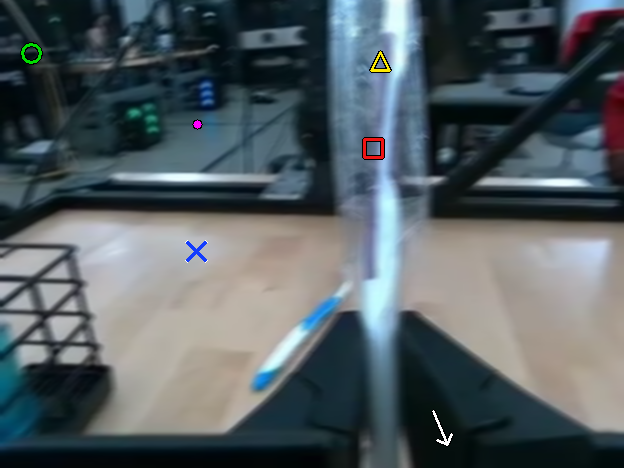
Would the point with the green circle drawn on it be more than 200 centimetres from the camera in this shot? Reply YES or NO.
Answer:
YES
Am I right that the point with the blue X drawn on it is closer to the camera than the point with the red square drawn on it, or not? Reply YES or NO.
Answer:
NO
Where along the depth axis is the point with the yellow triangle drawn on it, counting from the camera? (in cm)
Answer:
10.7 centimetres
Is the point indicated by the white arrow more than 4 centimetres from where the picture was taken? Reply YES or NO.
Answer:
YES
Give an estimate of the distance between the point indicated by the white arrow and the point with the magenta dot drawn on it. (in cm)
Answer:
496.0 centimetres
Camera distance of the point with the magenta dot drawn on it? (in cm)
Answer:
477.3 centimetres
